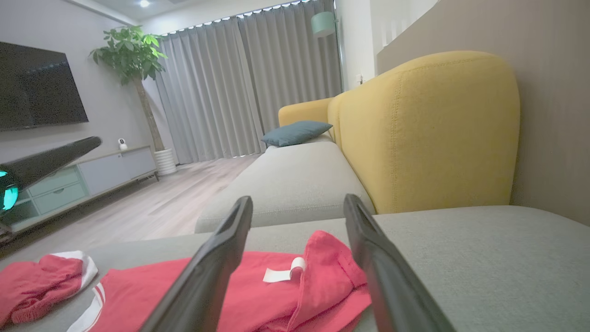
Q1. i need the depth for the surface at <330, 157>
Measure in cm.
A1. It's 108.7 cm away.

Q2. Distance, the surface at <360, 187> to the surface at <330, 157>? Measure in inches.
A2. Looks like 15.2 in.

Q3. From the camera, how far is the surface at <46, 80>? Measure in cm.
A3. The surface at <46, 80> sits about 201.9 cm away.

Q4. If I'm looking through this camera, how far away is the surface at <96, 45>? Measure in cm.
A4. 265.5 cm or so.

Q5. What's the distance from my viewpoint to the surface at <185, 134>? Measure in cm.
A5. 393.8 cm or so.

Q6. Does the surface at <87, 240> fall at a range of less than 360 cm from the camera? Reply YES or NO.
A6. YES

